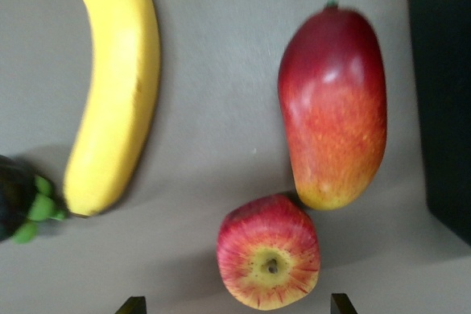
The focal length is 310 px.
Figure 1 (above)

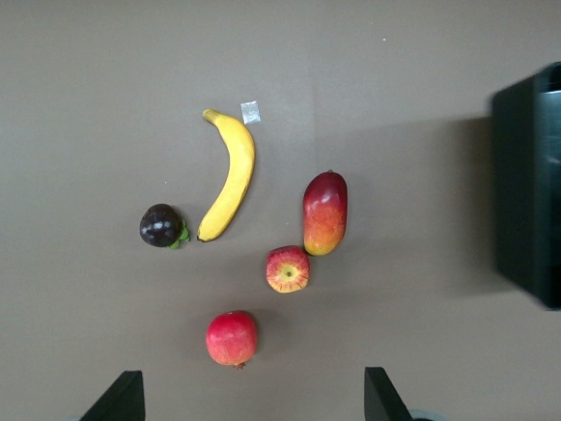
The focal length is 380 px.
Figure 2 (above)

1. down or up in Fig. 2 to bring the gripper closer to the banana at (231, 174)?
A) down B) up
B
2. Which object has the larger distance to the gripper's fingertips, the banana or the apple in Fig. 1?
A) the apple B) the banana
B
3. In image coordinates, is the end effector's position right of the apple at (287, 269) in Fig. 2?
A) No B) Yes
A
